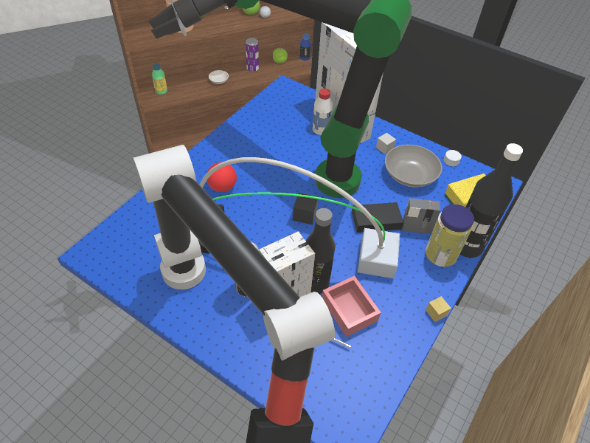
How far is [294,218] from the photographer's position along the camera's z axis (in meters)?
1.21

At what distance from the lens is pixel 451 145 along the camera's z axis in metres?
1.63

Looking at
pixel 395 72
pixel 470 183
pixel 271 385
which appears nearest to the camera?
pixel 271 385

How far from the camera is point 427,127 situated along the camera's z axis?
1642 millimetres

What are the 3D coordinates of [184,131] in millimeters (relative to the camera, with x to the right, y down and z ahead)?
(-513, -414, 2353)

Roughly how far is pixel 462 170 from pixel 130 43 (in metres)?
1.26

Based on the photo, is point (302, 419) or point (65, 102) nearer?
point (302, 419)

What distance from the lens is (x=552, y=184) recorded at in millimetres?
2615

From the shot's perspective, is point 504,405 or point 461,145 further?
point 461,145

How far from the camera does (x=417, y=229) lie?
1201 mm

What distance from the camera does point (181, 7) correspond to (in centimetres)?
112.0

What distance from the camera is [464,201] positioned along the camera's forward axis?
122.3 centimetres

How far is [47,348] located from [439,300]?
157.9 cm

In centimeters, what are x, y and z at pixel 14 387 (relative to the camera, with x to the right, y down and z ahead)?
(-102.5, 60.5, 186.2)

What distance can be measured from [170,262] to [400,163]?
2.190ft

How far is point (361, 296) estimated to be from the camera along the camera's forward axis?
3.518ft

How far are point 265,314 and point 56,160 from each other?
227.1cm
